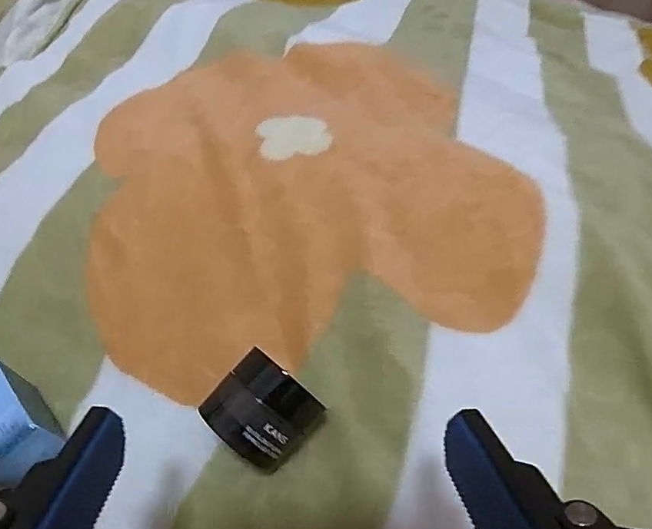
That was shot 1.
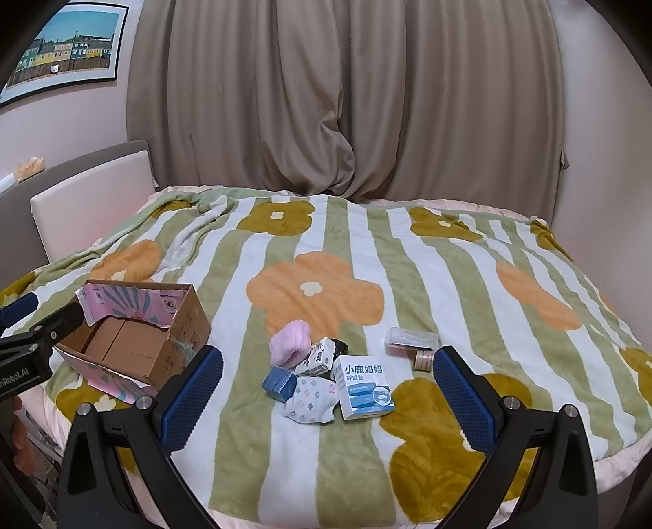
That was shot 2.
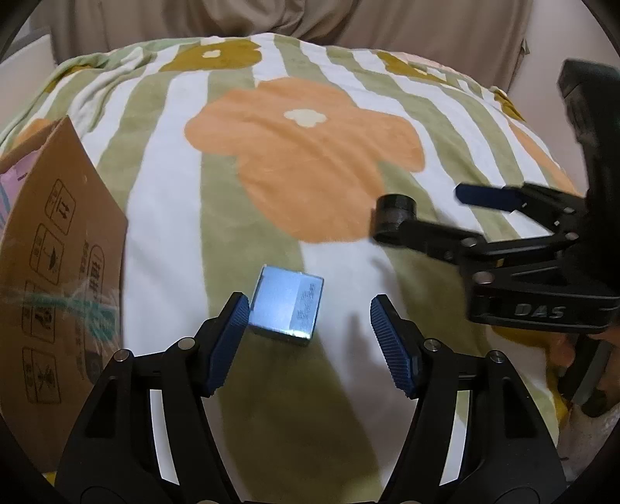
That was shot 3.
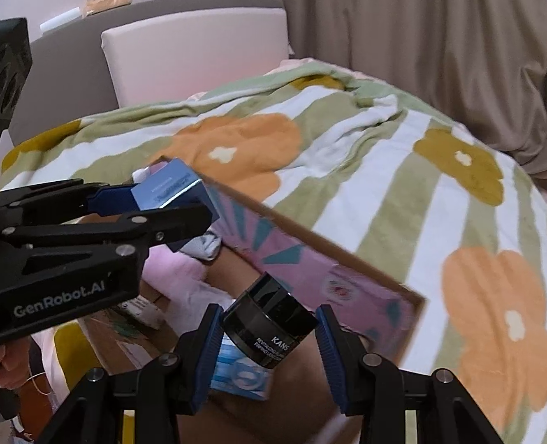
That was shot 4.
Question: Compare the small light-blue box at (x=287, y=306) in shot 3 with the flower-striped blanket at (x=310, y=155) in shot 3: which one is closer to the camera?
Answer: small light-blue box

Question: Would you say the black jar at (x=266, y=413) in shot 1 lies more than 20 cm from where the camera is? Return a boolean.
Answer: False

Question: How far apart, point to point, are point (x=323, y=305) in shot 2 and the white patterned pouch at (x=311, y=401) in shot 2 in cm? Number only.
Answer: 19.8

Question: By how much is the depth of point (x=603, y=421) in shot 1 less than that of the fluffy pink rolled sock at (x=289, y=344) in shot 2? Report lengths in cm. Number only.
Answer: 16.7

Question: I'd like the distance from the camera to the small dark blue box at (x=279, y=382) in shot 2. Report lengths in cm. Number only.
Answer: 31.0

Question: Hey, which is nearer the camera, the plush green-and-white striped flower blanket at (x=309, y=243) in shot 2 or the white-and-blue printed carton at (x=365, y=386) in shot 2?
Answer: white-and-blue printed carton

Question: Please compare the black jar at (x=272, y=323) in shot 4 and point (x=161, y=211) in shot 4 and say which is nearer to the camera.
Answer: black jar at (x=272, y=323) in shot 4

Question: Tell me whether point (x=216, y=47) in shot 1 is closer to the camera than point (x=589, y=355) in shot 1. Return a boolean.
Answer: False

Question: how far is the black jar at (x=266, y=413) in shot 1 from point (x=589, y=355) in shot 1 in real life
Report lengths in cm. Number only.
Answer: 14.2

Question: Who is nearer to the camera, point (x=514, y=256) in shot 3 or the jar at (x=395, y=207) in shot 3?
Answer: point (x=514, y=256) in shot 3

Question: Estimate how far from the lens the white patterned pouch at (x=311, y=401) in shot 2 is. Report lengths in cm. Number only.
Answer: 28.3

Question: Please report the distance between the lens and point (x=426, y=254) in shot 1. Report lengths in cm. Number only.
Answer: 20.8

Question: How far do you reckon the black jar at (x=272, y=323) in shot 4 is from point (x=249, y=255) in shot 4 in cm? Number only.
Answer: 17.3

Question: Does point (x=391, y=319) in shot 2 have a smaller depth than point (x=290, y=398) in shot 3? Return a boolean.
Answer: False

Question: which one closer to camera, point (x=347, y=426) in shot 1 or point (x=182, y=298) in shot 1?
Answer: point (x=347, y=426) in shot 1

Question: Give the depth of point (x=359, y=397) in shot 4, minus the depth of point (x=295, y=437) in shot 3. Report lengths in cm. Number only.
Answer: -3.4

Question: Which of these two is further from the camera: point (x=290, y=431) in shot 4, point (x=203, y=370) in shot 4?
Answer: point (x=290, y=431) in shot 4

